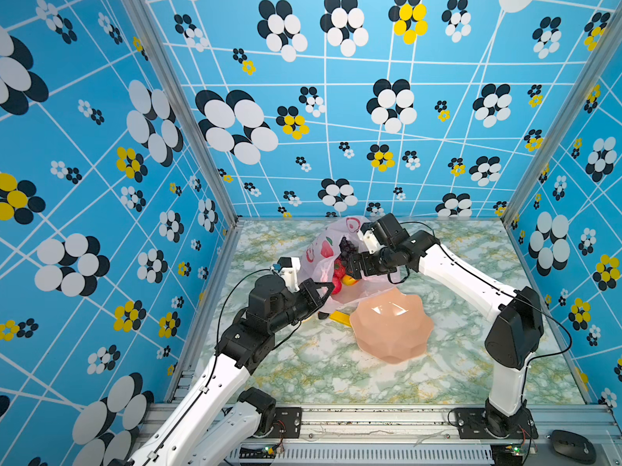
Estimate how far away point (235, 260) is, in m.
1.100
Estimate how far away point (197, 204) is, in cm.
101.0
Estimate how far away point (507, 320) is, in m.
0.462
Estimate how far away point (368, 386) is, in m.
0.813
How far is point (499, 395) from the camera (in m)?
0.624
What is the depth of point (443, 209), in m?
1.242
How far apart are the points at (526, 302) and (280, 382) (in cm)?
67.6
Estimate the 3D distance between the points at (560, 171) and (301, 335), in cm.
100.9
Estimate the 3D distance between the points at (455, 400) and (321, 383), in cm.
37.6
